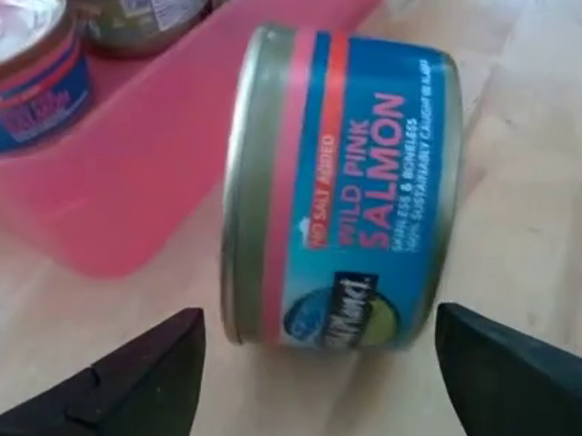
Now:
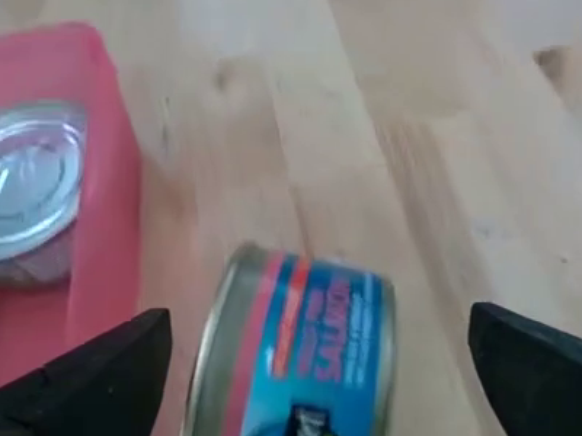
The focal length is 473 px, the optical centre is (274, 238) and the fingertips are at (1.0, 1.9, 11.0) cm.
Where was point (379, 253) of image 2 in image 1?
[546, 138]
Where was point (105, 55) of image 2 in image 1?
out of view
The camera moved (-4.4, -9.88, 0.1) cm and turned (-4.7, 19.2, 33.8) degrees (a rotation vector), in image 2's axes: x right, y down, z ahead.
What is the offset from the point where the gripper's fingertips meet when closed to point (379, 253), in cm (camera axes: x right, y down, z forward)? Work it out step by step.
In image 1: (546, 138)
Lens distortion: small
Without the rotation = (546, 138) rotated by (4.7, -19.2, -33.8) degrees = (275, 27)
Shift in y = 27 − 253 = -226 px
Pixels from centre = 27 − 238 = -211 px
Depth = (focal length × move down − pixels from centre × move ahead) / shift = (473 × (-9.88) − (-211) × 0.1) / (-226) = (-4673.24 − (-21.1)) / (-226) = -4652.14 / (-226) = 20.6 cm
Right of the camera = (x − centre x) × depth / focal length = (379 − 274) × 20.6 / 473 = 4.6 cm
Down from the camera = (y − centre y) × depth / focal length = (253 − 238) × 20.6 / 473 = 0.7 cm
Offset = (right, down, depth) − fingertips = (4.6, 0.7, 20.6) − (1.0, 1.9, 11.0) = (3.6, -1.2, 9.6) cm
Would the fingertips close on that exact spot? no
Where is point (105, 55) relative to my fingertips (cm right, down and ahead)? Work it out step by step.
In image 1: out of view, so can't triangulate
Estimated depth ≈ 20.4 cm
Right of the camera ≈ -7.4 cm
Down from the camera ≈ -8.0 cm
Offset = (right, down, depth) − fingertips = (-7.4, -8.0, 20.4) − (1.0, 1.9, 11.0) = (-8.4, -9.9, 9.4) cm
Would the fingertips close on that exact spot? no
